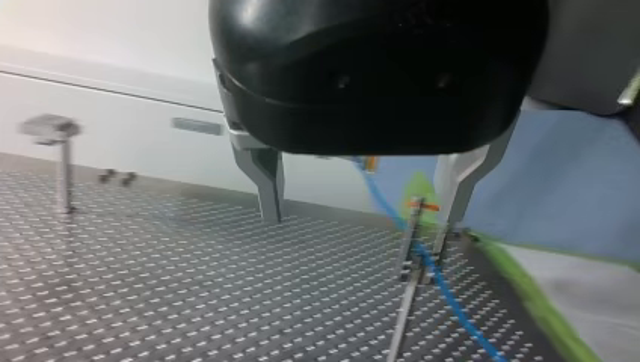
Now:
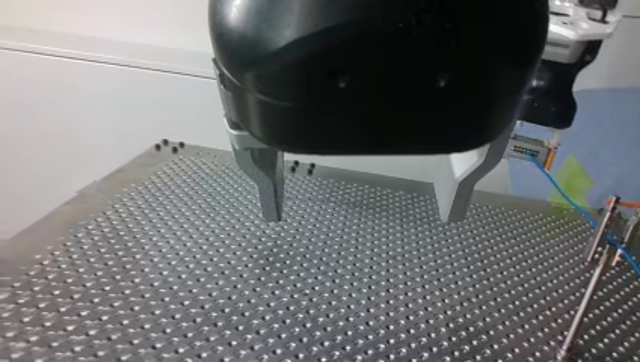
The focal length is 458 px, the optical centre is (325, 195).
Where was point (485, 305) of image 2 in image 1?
[300, 336]
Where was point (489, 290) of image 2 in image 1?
[311, 317]
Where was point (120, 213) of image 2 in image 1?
out of view
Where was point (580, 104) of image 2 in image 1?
hidden
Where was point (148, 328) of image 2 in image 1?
out of view
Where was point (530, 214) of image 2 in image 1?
[376, 230]
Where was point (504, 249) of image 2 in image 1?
[340, 268]
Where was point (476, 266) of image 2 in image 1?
[303, 287]
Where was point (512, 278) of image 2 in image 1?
[341, 301]
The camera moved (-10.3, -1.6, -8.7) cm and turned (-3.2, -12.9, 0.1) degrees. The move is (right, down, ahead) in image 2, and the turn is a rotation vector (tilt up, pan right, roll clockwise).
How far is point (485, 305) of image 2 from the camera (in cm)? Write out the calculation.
In image 1: (300, 336)
Lens distortion: small
Without the rotation = (300, 336) rotated by (3.2, 12.9, -0.1) degrees = (404, 310)
Parallax in x = 404 - 485 = -81 px
Pixels from centre = 404 - 325 = 79 px
Depth = (focal length * move right - pixels from centre * move ahead) / parallax = (458 * (-10.3) - 79 * (-8.7)) / (-81) = (-4717.4 - (-687.3)) / (-81) = -4030.1 / (-81) = 49.8 cm
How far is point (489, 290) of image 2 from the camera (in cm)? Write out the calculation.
In image 1: (311, 317)
Lens distortion: small
Without the rotation = (311, 317) rotated by (3.2, 12.9, -0.1) degrees = (415, 292)
Parallax in x = 415 - 489 = -74 px
Pixels from centre = 415 - 325 = 90 px
Depth = (focal length * move right - pixels from centre * move ahead) / parallax = (458 * (-10.3) - 90 * (-8.7)) / (-74) = (-4717.4 - (-783)) / (-74) = -3934.4 / (-74) = 53.2 cm
